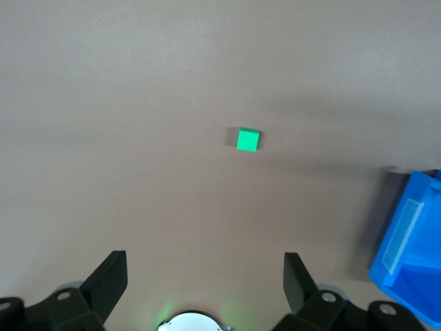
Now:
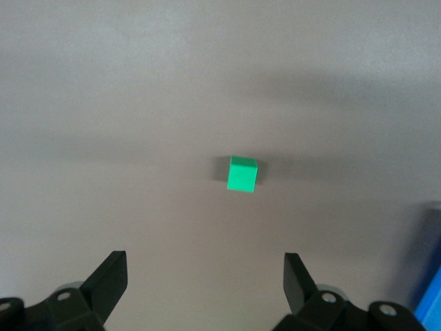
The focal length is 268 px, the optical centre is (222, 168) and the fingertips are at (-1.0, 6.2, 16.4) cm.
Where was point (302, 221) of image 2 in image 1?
[292, 178]
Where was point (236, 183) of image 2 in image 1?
[243, 144]
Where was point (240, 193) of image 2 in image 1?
[245, 152]
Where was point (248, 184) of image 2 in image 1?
[252, 145]
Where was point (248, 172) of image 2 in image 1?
[252, 136]
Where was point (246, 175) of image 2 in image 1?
[250, 138]
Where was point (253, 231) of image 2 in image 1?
[254, 185]
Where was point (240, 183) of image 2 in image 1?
[246, 144]
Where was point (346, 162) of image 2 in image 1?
[326, 135]
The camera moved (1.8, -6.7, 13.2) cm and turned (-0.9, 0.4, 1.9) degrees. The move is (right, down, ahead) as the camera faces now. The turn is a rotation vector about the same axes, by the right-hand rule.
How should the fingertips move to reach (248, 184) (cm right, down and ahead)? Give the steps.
In image 1: (252, 145)
Lens distortion: small
With the camera's turn undone = (252, 145) rotated by (0.9, -0.4, -1.9) degrees = (249, 140)
Parallax in y = 140 - 184 = -44 px
Pixels from centre = 140 - 168 = -28 px
Depth = (focal length * move down - pixels from centre * move ahead) / parallax = (268 * (-6.7) - (-28) * 13.2) / (-44) = (-1795.6 - (-369.6)) / (-44) = -1426 / (-44) = 32.4 cm
Right of the camera = (x - centre x) * depth / focal length = (248 - 222) * 32.4 / 268 = 3.1 cm
Down from the camera = (y - centre y) * depth / focal length = (184 - 168) * 32.4 / 268 = 1.9 cm
Offset = (right, down, depth) - fingertips = (3.1, 1.9, 32.4) - (-1.0, 6.2, 16.4) = (4.1, -4.3, 16.0) cm
Is that point where the fingertips would close? no
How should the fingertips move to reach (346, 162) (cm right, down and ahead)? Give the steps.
In image 1: (326, 135)
Lens distortion: small
With the camera's turn undone = (326, 135) rotated by (0.9, -0.4, -1.9) degrees = (323, 127)
Parallax in y = 127 - 162 = -35 px
Pixels from centre = 127 - 168 = -41 px
Depth = (focal length * move down - pixels from centre * move ahead) / parallax = (268 * (-6.7) - (-41) * 13.2) / (-35) = (-1795.6 - (-541.2)) / (-35) = -1254.4 / (-35) = 35.8 cm
Right of the camera = (x - centre x) * depth / focal length = (346 - 222) * 35.8 / 268 = 16.6 cm
Down from the camera = (y - centre y) * depth / focal length = (162 - 168) * 35.8 / 268 = -0.8 cm
Offset = (right, down, depth) - fingertips = (16.6, -0.8, 35.8) - (-1.0, 6.2, 16.4) = (17.6, -7.0, 19.4) cm
Is that point where the fingertips would close? no
